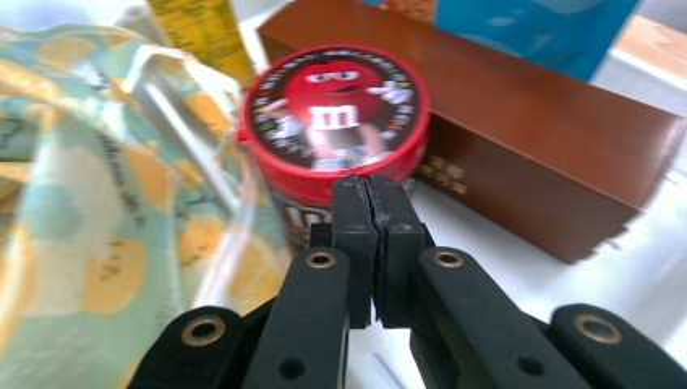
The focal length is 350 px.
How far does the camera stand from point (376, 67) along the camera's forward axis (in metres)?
0.135

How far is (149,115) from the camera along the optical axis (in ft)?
0.580

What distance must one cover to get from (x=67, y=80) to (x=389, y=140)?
6.79 inches

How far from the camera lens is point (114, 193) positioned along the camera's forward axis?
0.101 metres

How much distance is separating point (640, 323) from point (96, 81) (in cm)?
28.3

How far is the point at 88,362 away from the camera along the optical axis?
0.080m

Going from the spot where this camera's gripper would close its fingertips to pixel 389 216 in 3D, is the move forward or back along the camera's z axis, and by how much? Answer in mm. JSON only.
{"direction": "back", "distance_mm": 35}

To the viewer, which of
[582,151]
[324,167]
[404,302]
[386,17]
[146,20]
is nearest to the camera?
[404,302]

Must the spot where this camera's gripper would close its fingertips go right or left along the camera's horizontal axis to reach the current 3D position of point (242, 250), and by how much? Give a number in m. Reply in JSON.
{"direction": "left", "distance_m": 0.038}

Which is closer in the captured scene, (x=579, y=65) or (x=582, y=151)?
(x=582, y=151)

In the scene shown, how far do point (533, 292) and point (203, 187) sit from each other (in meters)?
0.145

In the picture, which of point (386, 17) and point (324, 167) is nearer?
point (324, 167)

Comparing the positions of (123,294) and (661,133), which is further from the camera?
(661,133)

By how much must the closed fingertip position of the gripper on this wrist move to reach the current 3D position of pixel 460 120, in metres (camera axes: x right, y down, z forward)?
(0.038, -0.035, 0.026)

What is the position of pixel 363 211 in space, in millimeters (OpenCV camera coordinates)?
(5, 4, 79)

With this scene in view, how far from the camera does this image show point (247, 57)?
215mm

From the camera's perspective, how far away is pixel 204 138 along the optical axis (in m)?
0.179

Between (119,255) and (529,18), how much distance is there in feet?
0.580

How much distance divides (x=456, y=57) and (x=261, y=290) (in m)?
0.129

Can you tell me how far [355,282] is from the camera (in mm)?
75

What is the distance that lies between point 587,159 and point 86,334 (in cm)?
15.8

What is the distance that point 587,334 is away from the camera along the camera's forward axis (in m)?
0.053

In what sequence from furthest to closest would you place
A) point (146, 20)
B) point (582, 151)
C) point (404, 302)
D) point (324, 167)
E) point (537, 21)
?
point (146, 20) → point (537, 21) → point (582, 151) → point (324, 167) → point (404, 302)

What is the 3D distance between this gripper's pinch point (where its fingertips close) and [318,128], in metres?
0.034

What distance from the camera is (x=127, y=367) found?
89 mm

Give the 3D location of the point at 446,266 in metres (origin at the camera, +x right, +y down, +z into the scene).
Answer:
(0.020, 0.014, 0.067)

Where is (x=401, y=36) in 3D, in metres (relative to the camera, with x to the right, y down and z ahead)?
(0.028, -0.076, 0.170)
